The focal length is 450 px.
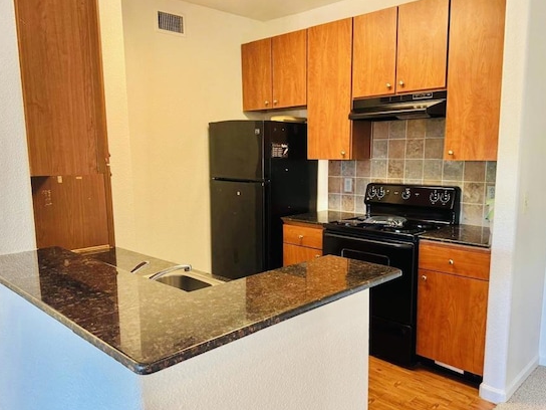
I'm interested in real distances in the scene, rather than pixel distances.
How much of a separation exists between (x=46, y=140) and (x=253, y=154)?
1838 millimetres

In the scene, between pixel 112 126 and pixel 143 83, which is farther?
pixel 143 83

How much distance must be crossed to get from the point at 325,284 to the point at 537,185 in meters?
1.98

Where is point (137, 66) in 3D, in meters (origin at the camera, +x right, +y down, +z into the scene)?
(-0.99, -1.00, 3.34)

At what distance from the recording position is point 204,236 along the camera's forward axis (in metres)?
3.89

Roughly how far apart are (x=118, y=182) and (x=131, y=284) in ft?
5.10

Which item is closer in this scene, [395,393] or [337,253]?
[395,393]

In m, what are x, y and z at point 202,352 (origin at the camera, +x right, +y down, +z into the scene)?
(-0.14, 0.29, 0.88)

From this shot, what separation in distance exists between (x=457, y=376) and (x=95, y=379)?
7.86ft

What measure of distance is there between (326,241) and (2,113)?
2.15 meters

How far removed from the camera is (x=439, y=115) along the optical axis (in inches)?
111

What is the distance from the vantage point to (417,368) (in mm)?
2879

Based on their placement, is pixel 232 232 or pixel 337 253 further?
pixel 232 232

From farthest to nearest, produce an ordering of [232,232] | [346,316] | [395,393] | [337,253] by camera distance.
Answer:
[232,232]
[337,253]
[395,393]
[346,316]

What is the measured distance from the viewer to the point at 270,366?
1.11 meters

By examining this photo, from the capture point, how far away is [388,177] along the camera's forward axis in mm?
3441

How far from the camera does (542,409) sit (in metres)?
2.38

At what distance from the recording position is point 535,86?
2402 millimetres

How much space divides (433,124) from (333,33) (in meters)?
0.97

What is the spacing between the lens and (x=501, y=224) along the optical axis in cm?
238

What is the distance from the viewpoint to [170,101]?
11.7ft

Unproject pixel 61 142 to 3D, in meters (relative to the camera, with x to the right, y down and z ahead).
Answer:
(-0.85, -0.25, 1.85)

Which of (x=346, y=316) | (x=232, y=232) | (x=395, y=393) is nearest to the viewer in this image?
(x=346, y=316)
